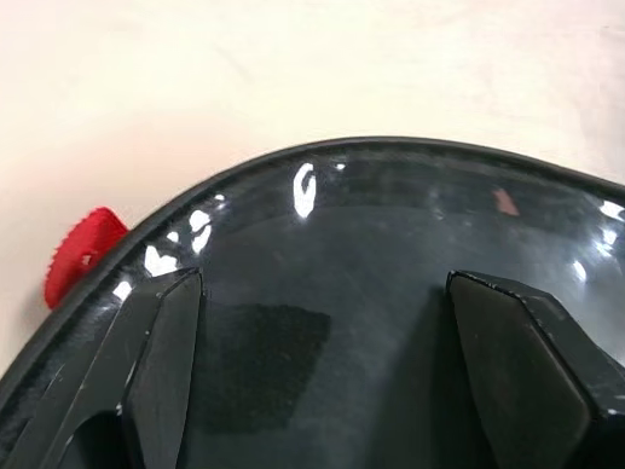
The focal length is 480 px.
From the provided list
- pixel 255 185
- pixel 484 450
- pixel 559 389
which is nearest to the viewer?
pixel 559 389

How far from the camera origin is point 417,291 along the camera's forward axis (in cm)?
11.0

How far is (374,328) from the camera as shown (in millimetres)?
104

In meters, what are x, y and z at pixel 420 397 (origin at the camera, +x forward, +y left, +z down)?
(0.096, -0.022, 0.033)

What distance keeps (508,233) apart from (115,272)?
9.5 cm

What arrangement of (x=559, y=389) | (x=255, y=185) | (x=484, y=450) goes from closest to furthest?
(x=559, y=389), (x=484, y=450), (x=255, y=185)

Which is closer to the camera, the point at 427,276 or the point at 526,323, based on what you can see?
the point at 526,323

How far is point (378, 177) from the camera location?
0.421 feet

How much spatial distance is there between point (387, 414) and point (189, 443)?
39 millimetres

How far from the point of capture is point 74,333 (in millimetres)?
95

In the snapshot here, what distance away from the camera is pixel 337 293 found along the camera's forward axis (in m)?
0.109

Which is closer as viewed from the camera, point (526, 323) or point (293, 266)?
point (526, 323)

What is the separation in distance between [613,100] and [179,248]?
15.7 cm

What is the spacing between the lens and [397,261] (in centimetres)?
11.4

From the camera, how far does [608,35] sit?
0.639 ft

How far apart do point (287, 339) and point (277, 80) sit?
102mm

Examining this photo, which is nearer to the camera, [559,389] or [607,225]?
[559,389]

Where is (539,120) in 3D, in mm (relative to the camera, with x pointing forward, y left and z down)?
(163, -76, -38)

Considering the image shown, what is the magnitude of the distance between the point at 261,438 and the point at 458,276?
5.4cm

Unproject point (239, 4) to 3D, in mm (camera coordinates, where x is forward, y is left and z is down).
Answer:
(197, 30, -96)

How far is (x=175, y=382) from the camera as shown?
7.7 cm

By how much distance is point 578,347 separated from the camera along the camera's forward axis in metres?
0.067
